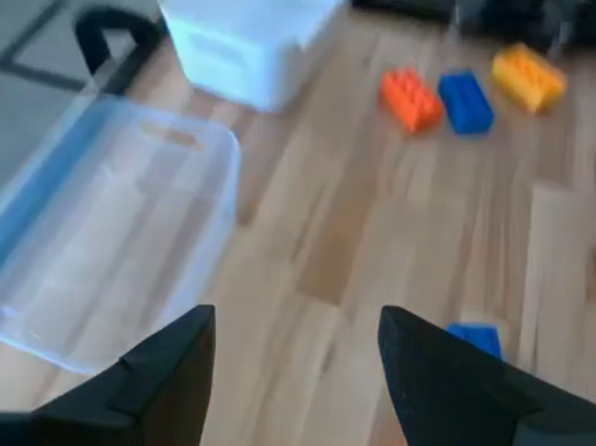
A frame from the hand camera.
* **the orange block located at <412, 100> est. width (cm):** 4
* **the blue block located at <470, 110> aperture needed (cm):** 4
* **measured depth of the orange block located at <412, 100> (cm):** 42
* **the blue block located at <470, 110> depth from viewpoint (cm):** 41
